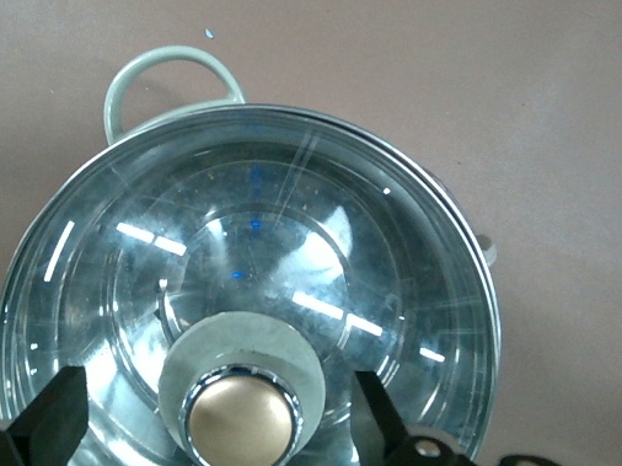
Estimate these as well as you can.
Would it be incorrect to say the tan knob at (241, 418) sits farther from the lens than the pale loop handle at (160, 55)?
Answer: Yes
With fake shallow focus locked on the nearest part of the scene, which of the lid at (274, 212) or the tan knob at (241, 418) would look softer?
Answer: The lid
From the camera's view, does putting your hand on the right side of the pale loop handle at (160, 55) and pushing move the pale loop handle at (160, 55) toward the lid at (274, 212)?
Answer: No
Would a block dropped immediately to the image-right of the pale loop handle at (160, 55) crowd the space between the pale loop handle at (160, 55) and the lid at (274, 212)?
Answer: Yes
If you crop this photo from the top edge downward, is the pale loop handle at (160, 55) the last of the two to be cut away, compared with the tan knob at (241, 418)?
Answer: No
